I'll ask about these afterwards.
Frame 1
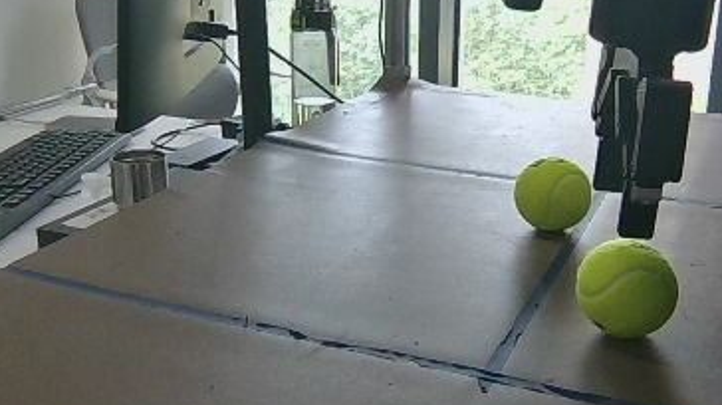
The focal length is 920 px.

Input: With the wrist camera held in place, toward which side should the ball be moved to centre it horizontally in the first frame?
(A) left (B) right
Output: (A) left
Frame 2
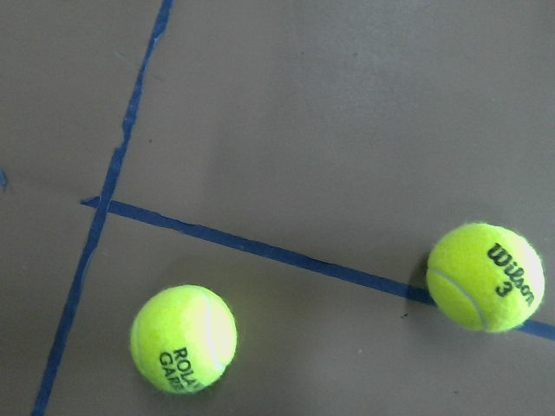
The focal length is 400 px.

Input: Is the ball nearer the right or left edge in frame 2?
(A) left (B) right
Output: (A) left
